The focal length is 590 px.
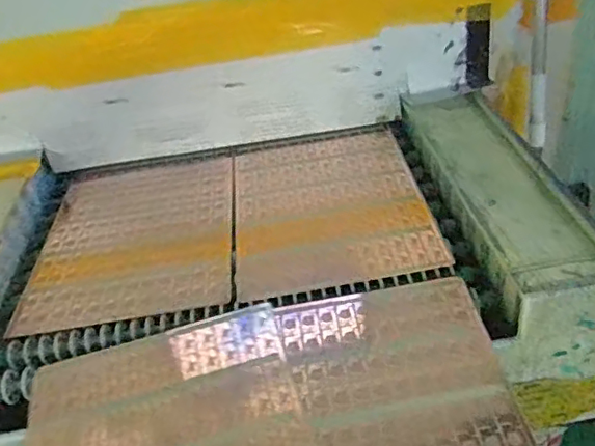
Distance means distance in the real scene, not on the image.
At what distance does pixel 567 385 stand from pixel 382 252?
307mm

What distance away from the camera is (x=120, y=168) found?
3.863ft

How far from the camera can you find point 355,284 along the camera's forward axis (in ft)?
2.679

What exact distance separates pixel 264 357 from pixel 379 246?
249 millimetres

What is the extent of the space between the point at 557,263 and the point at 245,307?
410 millimetres

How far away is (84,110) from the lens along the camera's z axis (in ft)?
3.648

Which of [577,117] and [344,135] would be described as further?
[577,117]

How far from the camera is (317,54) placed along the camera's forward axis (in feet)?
3.623

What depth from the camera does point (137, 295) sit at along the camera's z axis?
0.853 meters

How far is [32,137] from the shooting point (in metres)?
1.110

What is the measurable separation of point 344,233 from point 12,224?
542mm

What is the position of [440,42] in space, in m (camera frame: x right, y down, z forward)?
(0.274, -0.346, 1.108)

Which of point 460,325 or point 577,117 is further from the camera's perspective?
point 577,117

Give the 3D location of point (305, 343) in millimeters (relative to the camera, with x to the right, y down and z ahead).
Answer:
(11, 153, 742)

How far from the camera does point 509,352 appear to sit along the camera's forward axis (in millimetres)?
716

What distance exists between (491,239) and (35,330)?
634 millimetres

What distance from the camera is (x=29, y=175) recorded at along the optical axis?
1.094m

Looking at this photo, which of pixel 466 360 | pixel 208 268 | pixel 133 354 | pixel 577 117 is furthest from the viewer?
pixel 577 117

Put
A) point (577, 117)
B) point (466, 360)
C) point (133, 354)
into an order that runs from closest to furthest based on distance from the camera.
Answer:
point (466, 360), point (133, 354), point (577, 117)

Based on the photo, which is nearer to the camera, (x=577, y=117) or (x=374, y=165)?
(x=374, y=165)

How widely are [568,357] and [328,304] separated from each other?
317 millimetres

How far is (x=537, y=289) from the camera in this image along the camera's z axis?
68.0 centimetres

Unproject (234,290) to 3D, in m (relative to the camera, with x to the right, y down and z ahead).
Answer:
(-0.089, 0.097, 0.840)
